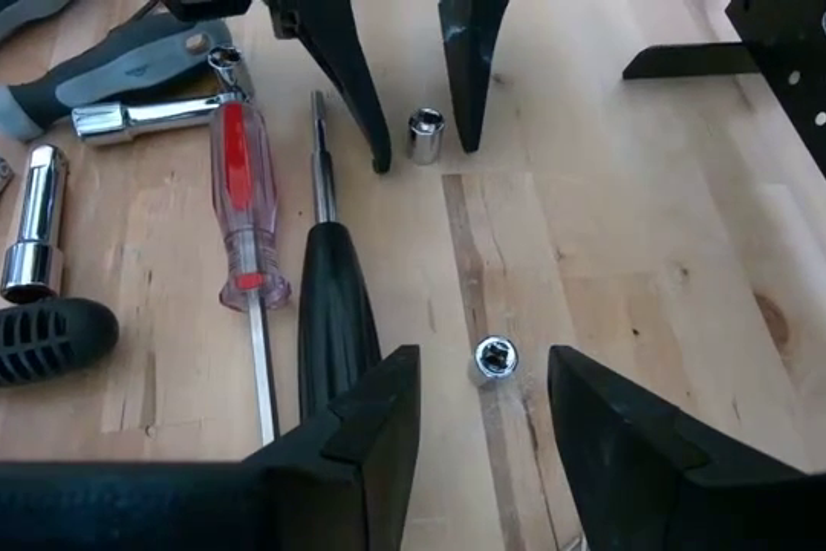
how far r the fingers from the black handle at (20, 345)
Roughly is fine.
6 inches

Teleop check: in the wrist view, should I jog up or down to line up with the black-handled screwdriver at (150, 55), and how far? Roughly is fine.
Up by 3 inches

Is the red-handled screwdriver at (256, 291) positioned less than 2 inches from the arm's fingertips? Write 1 for yes and 0 for no.
0

what's the side-to-side gap from the fingers to the black-handled screwdriver at (150, 55)
Roughly is fine.
Left by 5 inches

Please tell me the depth of the black-handled screwdriver at (150, 55) as seen from the camera. Roughly is fine.
8 inches

